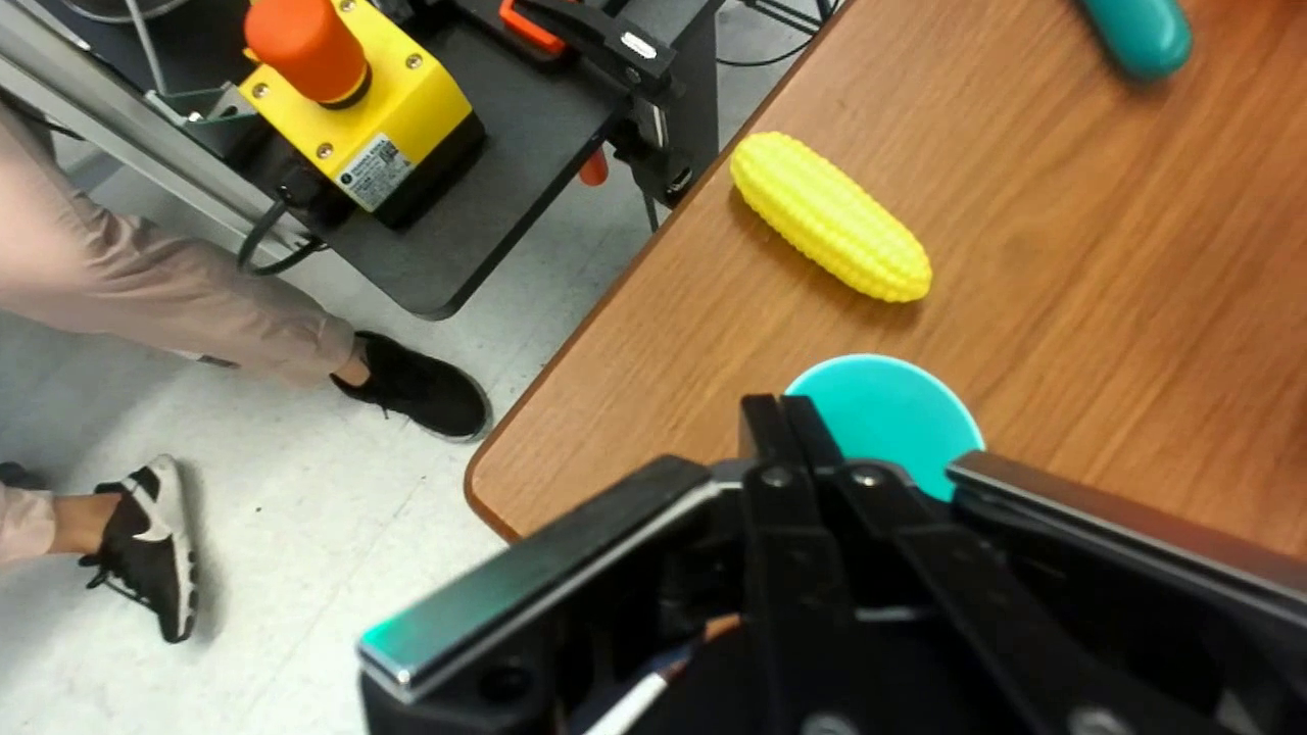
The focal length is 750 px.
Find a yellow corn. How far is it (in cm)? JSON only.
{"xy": [801, 192], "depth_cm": 28.3}
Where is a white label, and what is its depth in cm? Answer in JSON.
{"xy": [374, 175], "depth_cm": 34.4}
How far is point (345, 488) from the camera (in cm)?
106.7
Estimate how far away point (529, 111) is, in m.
0.393
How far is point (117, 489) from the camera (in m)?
1.077
